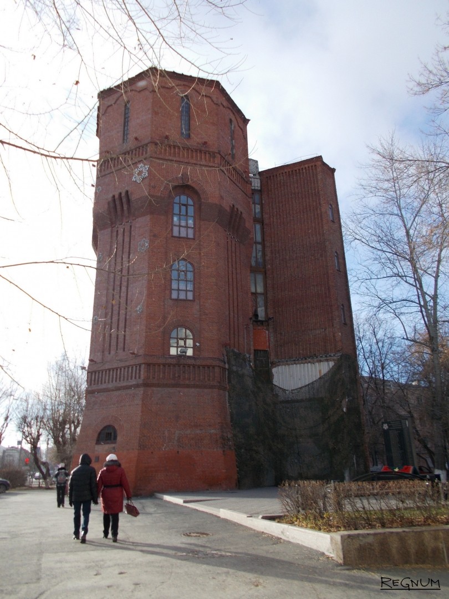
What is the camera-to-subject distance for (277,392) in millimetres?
23375

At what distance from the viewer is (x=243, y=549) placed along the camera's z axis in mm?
6680

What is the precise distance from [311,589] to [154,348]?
47.8 feet

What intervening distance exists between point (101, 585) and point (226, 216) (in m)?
18.8

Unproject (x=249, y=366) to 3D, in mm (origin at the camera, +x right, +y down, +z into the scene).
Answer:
(1106, 2996, 21828)

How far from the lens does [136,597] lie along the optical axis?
4.49m

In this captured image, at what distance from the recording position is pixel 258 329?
2478cm

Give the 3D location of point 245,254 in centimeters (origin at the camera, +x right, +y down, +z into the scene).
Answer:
(108, -228, 2452)

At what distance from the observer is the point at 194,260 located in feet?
68.3

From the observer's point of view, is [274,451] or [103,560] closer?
[103,560]

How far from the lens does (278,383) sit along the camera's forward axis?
23781 mm

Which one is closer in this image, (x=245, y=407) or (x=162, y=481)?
(x=162, y=481)

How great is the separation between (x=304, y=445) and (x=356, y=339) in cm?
1968

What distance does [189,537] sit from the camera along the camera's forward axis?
767cm

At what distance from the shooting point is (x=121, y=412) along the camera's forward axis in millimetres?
18281

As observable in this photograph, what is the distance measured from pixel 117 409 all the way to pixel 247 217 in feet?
37.6

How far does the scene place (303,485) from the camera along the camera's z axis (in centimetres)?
782

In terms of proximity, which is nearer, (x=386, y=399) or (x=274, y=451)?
(x=274, y=451)

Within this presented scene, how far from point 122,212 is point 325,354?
11.6 meters

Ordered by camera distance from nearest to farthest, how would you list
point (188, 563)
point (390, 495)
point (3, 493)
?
1. point (188, 563)
2. point (390, 495)
3. point (3, 493)

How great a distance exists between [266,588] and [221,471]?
1329 cm

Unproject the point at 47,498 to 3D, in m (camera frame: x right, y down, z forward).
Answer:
(-7.41, 8.31, 20.36)

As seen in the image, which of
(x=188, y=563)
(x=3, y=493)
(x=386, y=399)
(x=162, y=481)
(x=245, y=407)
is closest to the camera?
(x=188, y=563)
